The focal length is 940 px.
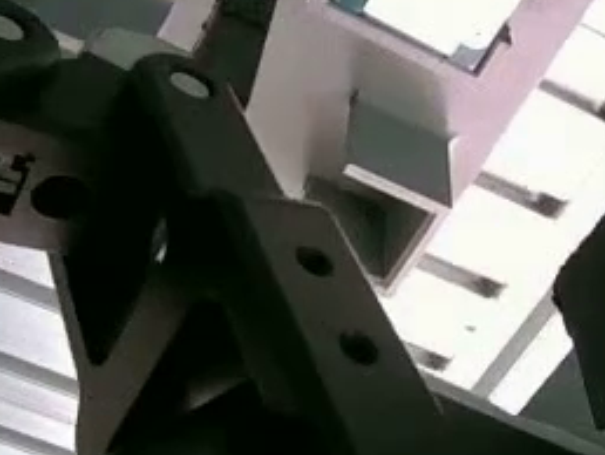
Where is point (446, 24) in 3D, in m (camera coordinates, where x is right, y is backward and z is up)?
(0.040, -0.255, 0.056)

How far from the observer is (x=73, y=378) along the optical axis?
379 mm

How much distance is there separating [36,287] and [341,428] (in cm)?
29.9

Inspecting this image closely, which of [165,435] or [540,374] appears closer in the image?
[165,435]

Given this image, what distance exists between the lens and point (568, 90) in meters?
0.286

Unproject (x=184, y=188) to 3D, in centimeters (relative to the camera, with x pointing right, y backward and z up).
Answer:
(-1.2, -9.4, 0.4)

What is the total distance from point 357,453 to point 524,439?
0.025 m

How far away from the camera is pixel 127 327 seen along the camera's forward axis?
0.338 feet

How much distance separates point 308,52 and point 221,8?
150 millimetres

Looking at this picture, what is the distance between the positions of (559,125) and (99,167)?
217mm

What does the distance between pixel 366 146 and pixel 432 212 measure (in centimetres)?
2.7

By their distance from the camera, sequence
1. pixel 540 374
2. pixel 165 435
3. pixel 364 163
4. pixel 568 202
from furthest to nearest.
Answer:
1. pixel 540 374
2. pixel 568 202
3. pixel 364 163
4. pixel 165 435

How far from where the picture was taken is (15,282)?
1.154 ft

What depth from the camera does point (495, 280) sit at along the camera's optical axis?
0.330 m

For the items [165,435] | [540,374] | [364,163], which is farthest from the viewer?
[540,374]

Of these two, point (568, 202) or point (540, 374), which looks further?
point (540, 374)

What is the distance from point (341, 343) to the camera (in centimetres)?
8.0

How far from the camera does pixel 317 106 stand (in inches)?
11.46

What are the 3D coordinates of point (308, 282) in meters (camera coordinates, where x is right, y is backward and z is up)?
(0.001, -0.083, -0.005)

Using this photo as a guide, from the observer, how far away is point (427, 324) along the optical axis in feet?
1.133

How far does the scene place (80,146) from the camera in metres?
0.102

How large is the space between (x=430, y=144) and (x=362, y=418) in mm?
219
